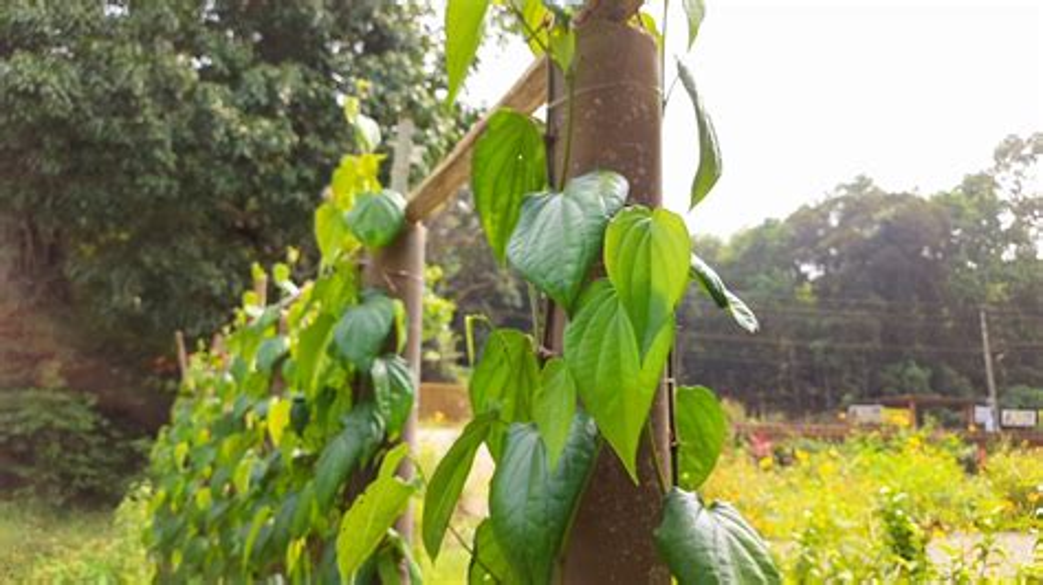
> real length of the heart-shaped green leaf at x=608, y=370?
14.1 centimeters
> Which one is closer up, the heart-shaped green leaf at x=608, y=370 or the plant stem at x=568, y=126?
the heart-shaped green leaf
